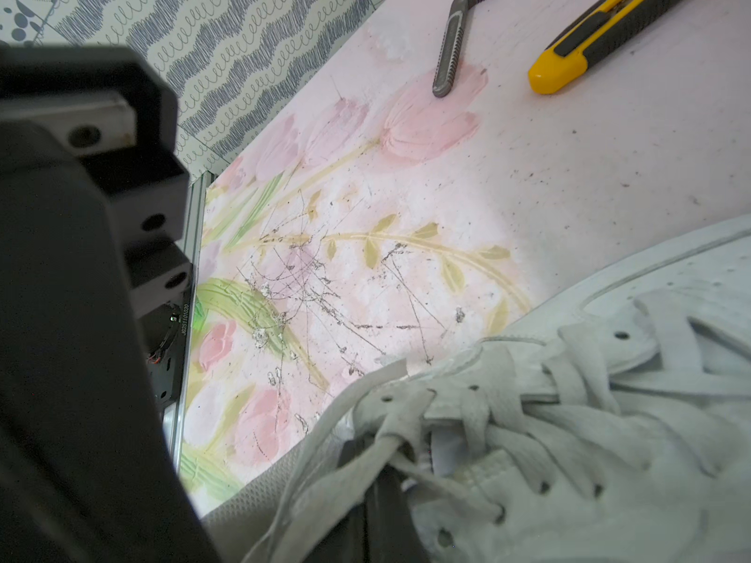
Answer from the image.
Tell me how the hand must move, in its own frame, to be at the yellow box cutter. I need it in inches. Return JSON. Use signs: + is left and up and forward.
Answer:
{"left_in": -6.3, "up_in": 5.3, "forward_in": 7.3}
